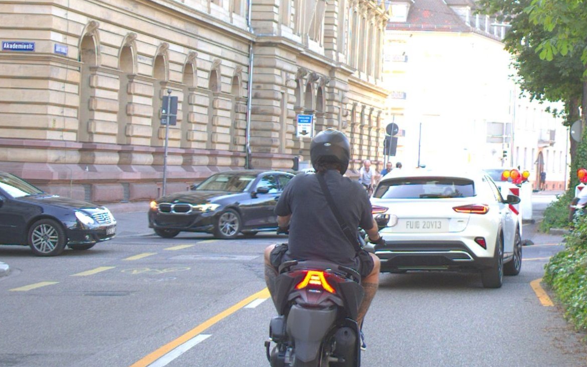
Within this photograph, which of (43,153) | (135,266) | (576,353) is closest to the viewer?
(576,353)

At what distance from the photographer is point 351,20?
73.0m

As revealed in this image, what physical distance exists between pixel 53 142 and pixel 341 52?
36240 mm

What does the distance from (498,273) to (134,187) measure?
2304cm

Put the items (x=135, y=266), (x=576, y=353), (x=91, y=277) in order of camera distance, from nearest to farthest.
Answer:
(x=576, y=353) → (x=91, y=277) → (x=135, y=266)

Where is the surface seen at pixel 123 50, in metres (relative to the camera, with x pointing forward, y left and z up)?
(42.05, 4.16, 3.21)

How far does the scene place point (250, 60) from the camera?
2246 inches

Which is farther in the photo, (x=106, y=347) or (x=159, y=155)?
(x=159, y=155)

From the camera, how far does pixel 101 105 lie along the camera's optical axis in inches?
1620

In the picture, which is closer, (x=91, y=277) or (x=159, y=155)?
(x=91, y=277)

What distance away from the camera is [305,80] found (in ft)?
202

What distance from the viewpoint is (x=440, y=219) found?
20236 millimetres

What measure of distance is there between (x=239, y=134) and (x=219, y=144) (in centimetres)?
283

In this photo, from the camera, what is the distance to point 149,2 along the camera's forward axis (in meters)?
44.0

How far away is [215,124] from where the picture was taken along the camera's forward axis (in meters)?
52.3

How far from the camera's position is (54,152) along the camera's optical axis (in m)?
37.5

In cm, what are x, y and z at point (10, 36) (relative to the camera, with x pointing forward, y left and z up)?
(3768, 619, 319)

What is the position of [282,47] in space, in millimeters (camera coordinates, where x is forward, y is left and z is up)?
(59147, 361, 4654)

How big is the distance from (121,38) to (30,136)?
493 cm

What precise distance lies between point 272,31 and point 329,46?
9.51 metres

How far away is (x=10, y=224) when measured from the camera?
28491mm

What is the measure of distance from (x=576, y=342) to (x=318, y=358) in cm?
512

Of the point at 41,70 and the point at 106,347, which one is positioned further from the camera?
the point at 41,70
